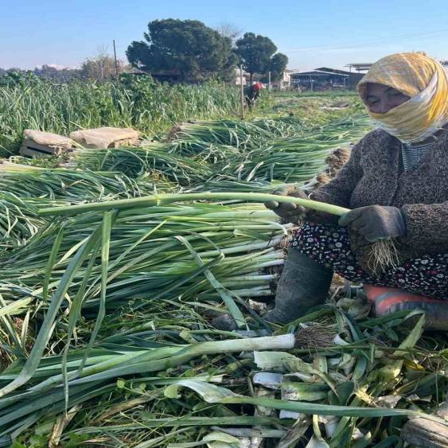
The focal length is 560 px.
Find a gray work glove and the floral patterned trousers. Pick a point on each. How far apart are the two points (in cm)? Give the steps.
Gray work glove: at (375, 222), depth ≈ 132.0 cm
Floral patterned trousers: at (441, 266), depth ≈ 140.0 cm
Offset in the image plane ≈ 21.2 cm
Depth offset = 140.0 - 132.0 = 8.0 cm
Distance = √(offset in the image plane² + depth offset²) = √(21.2² + 8.0²) = 22.7 cm
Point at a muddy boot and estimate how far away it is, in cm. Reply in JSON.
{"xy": [292, 290], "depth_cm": 159.5}
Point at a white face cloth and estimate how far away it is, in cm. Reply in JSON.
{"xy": [418, 113], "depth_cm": 140.0}
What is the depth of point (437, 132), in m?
1.447
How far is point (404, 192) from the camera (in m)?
1.469
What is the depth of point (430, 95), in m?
1.382
